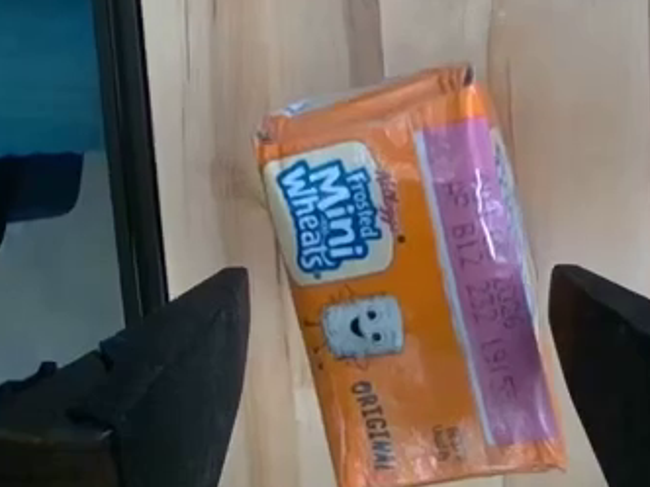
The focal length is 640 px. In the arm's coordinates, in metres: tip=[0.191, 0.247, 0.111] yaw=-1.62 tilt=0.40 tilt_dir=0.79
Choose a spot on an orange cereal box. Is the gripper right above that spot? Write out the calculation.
Orange cereal box: at (384, 163)
Going straight down, the gripper lands at: (408, 291)
Error right in the image ≈ -0.004 m
Error up in the image ≈ 0.022 m
Image right, in the arm's axes = (cos(yaw), sin(yaw)) = (cos(-1.62), sin(-1.62)) = (-0.049, -0.999)
Image up, in the arm's axes = (-sin(yaw), cos(yaw)) = (0.999, -0.049)
Move = error right * image right + error up * image up = -0.004 * (-0.049, -0.999) + 0.022 * (0.999, -0.049) = (0.022, 0.003) m
New position = tip + move = (0.191, 0.247) + (0.022, 0.003) = (0.213, 0.250) m
Distance to move = sqrt(0.022^2 + 0.003^2) = 0.022 m
Lined up (within 0.02 m)? 0.022 >= 0.02, so no
